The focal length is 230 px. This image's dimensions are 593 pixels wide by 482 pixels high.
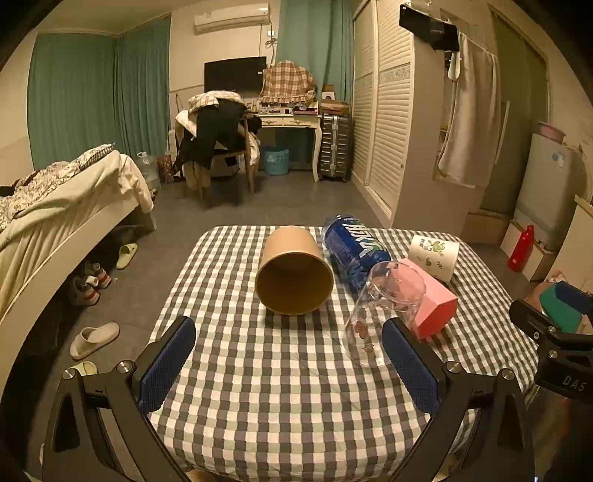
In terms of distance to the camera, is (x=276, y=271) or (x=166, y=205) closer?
(x=276, y=271)

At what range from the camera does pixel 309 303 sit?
0.906 feet

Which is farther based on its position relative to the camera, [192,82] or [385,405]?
[192,82]

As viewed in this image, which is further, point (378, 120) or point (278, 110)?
point (278, 110)

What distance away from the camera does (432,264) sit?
30.4 centimetres

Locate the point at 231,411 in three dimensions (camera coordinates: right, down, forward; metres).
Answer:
(-0.052, 0.146, 0.170)

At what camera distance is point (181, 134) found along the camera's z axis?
155.1cm

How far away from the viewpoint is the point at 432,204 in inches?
48.30

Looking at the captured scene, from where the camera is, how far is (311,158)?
247.9 cm

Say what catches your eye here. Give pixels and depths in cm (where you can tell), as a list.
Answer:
- brown paper cup (293, 273): 32.3 cm
- white printed paper cup (434, 258): 30.1 cm
- clear glass (386, 315)
- pink faceted cup (432, 302): 21.0 cm
- bed (56, 208)
- blue plastic bottle (352, 248): 29.1 cm

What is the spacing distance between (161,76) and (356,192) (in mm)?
2950

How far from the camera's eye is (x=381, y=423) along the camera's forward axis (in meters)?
0.156

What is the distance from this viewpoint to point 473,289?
0.301 m

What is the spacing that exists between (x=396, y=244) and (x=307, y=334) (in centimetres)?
27.2

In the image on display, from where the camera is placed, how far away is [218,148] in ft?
5.018

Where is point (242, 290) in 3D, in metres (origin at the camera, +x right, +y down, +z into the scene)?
(-0.062, 0.049, 0.304)

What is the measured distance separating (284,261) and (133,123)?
3.591m

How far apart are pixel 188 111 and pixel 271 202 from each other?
3.342 feet
